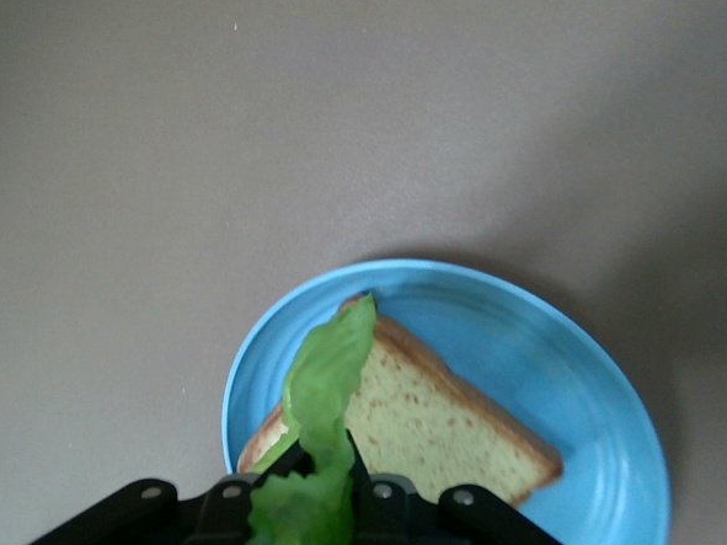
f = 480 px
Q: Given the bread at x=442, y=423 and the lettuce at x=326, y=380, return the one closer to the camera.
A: The lettuce
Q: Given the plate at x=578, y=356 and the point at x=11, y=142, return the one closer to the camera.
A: The plate at x=578, y=356
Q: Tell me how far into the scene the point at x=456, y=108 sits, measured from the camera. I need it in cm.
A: Approximately 20.3 centimeters
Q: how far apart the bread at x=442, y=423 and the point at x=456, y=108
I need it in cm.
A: Approximately 13.3 centimeters
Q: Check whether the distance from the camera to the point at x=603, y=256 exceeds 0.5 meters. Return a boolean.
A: False
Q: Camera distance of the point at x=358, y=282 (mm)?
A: Approximately 209 millimeters
